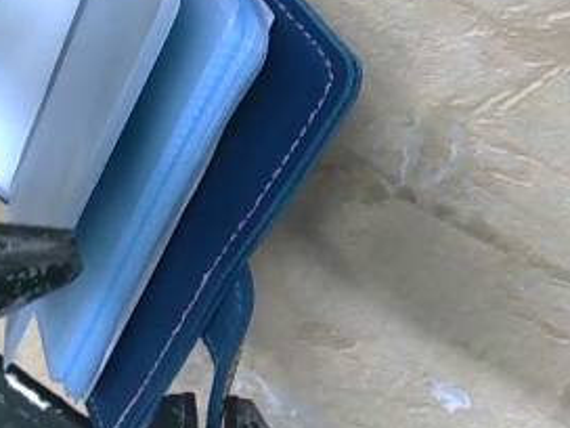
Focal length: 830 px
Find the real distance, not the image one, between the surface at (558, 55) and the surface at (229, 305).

Best guess: 7.5 centimetres.

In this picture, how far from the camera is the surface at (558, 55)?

It's roughly 15.7 centimetres from the lens.

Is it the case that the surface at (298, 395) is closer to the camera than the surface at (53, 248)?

No.

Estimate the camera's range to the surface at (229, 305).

Its depth is about 15.2 centimetres.

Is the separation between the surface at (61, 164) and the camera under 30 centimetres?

Yes.

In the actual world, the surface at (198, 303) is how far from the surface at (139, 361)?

About 2.3 centimetres.

